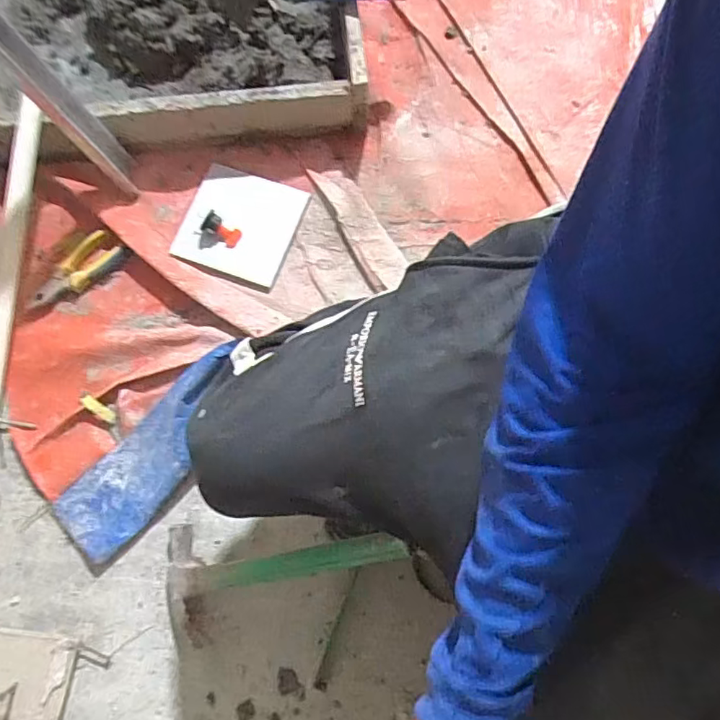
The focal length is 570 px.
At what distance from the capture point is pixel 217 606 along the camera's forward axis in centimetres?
65.2

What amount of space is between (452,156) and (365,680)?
2.254 feet

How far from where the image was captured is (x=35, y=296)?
2.416 ft

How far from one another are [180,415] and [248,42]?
54.7 centimetres

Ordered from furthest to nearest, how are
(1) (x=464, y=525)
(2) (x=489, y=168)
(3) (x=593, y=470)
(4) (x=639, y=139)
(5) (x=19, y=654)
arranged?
(2) (x=489, y=168)
(5) (x=19, y=654)
(1) (x=464, y=525)
(3) (x=593, y=470)
(4) (x=639, y=139)

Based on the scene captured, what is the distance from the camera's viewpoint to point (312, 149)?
2.603 feet

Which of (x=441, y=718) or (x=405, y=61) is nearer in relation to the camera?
(x=441, y=718)

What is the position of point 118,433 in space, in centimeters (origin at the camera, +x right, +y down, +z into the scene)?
(-29.4, 8.9, 69.7)

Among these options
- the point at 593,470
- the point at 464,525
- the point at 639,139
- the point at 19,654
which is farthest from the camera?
the point at 19,654

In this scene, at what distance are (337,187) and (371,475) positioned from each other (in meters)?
0.482

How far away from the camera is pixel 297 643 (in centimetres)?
65.1

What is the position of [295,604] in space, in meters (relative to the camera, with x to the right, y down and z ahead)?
(-0.074, 0.281, 0.661)

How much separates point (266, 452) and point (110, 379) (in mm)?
370

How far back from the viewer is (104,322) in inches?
29.20

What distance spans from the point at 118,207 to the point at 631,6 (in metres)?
0.814

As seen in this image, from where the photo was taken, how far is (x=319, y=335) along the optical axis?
1.584 feet

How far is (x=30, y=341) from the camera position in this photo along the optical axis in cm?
72.7

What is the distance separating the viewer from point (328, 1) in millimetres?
773

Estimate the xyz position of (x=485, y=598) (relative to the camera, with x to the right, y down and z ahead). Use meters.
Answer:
(0.073, 0.139, 0.336)

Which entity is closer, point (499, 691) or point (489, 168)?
point (499, 691)

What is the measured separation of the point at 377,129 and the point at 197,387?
1.446 ft

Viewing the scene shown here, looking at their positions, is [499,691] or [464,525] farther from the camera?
[464,525]

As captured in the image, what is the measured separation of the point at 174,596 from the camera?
0.644 meters
